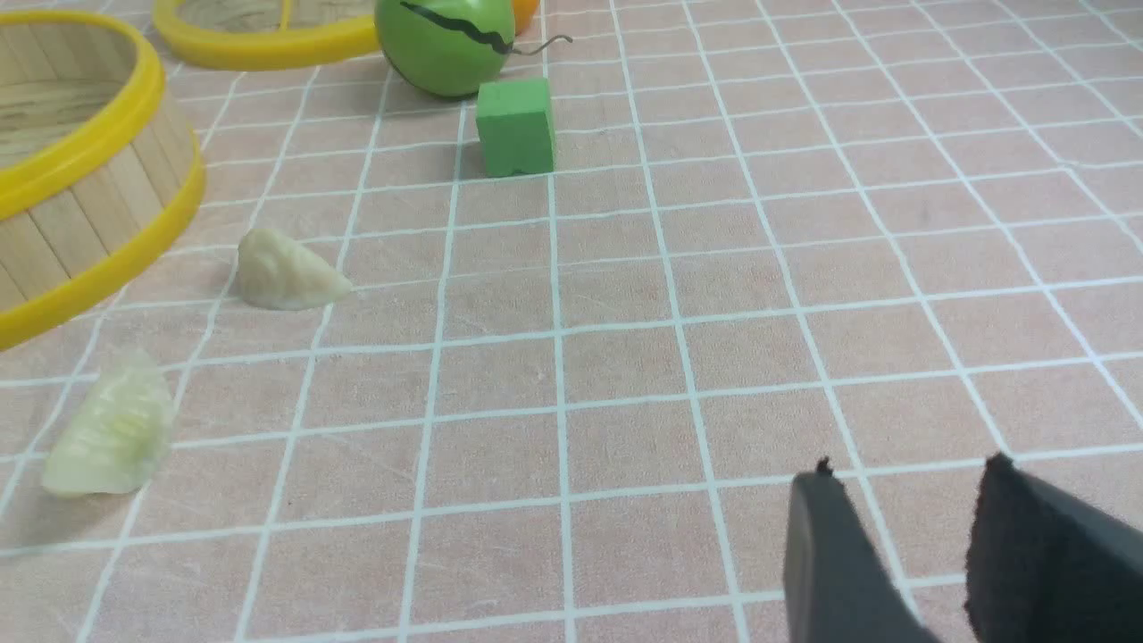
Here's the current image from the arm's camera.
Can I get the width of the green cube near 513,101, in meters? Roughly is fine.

0.04 meters

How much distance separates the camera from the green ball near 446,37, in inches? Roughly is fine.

17 inches

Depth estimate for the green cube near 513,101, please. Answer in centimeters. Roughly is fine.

39 centimeters

